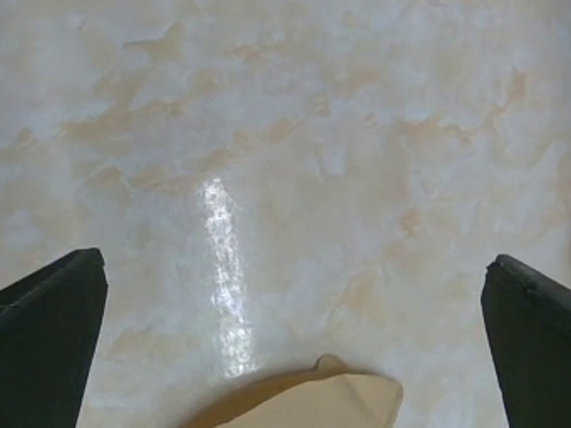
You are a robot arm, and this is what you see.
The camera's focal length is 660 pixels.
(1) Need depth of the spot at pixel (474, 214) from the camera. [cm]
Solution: Maybe 36.6cm.
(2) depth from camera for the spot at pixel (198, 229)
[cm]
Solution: Close to 29.2cm.
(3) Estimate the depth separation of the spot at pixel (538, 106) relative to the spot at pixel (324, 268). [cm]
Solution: It's 6.8cm deeper.
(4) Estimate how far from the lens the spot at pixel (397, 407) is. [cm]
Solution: Roughly 34.0cm from the viewpoint.
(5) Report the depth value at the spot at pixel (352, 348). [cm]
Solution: That's 33.0cm.
